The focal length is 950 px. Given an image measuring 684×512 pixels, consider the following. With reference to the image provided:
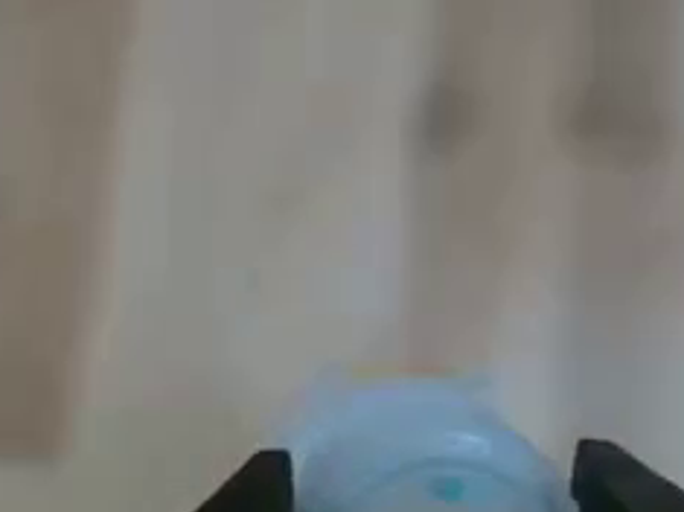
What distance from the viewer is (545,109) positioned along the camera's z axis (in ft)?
0.924

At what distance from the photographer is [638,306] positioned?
0.274 m

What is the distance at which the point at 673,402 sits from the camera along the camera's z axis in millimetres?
271

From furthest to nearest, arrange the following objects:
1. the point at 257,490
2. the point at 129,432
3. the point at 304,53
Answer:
the point at 304,53, the point at 129,432, the point at 257,490

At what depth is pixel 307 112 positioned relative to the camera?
27.6 cm

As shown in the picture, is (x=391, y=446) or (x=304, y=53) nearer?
(x=391, y=446)

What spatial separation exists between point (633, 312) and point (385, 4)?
0.114 metres

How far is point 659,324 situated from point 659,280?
0.013 meters

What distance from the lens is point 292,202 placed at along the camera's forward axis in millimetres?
271

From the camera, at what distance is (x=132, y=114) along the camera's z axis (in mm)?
271

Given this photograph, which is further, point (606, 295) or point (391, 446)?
point (606, 295)

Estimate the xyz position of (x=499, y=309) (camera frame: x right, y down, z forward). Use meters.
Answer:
(0.044, 0.016, 0.271)

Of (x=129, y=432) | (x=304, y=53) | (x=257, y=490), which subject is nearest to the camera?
(x=257, y=490)

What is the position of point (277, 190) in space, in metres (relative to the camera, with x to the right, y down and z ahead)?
(-0.018, -0.018, 0.271)

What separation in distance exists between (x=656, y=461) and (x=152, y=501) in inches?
5.56

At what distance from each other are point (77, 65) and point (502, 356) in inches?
5.73

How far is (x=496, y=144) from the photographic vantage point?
27.9 centimetres

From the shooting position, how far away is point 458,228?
0.898ft

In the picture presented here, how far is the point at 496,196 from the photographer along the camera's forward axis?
0.276 m

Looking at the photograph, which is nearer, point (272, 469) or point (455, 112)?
point (272, 469)

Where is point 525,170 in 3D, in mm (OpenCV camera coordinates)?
(52, -24, 278)

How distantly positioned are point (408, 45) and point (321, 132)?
0.036 meters

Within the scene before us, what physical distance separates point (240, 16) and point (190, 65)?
2.0cm
